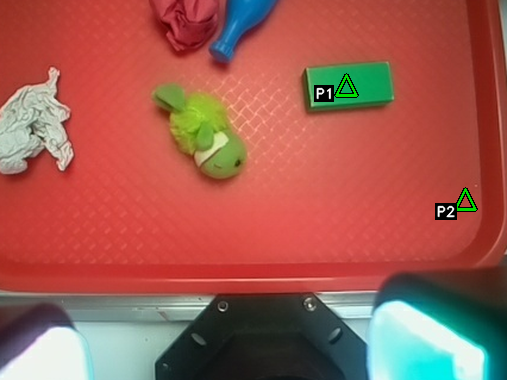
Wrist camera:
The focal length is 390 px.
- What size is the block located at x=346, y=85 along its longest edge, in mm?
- 61mm
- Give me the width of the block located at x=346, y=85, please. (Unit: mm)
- 32mm
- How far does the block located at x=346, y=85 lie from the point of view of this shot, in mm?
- 279mm
